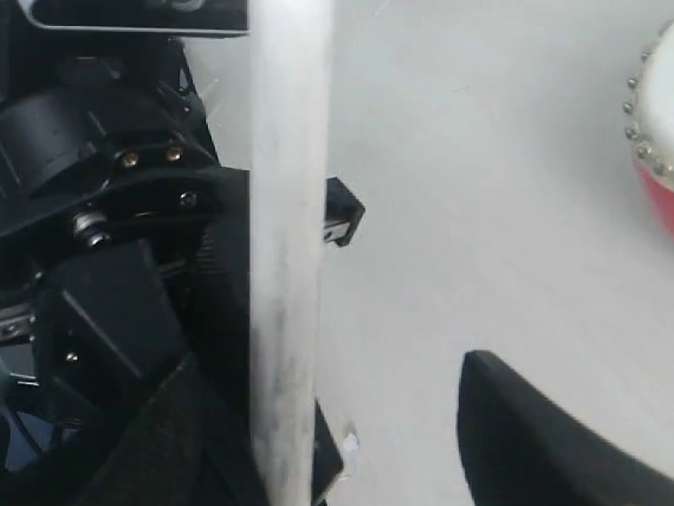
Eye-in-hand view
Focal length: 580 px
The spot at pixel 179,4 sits 16 cm from the camera.
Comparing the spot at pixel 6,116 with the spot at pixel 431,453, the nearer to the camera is the spot at pixel 6,116.
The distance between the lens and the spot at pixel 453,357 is 37 cm.
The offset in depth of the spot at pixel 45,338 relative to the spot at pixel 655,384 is -13 cm.
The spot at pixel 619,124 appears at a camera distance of 36 cm.
